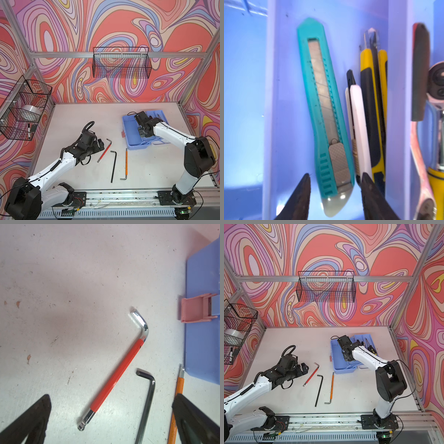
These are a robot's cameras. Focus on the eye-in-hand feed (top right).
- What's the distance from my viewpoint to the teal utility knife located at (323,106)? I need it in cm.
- 10.6 centimeters.
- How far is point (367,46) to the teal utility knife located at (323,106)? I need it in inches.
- 3.0 inches.
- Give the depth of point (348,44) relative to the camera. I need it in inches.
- 4.8 inches.
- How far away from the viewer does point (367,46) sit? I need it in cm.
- 12.5 centimeters.
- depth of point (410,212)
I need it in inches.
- 3.5 inches.
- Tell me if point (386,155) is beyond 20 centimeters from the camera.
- No.
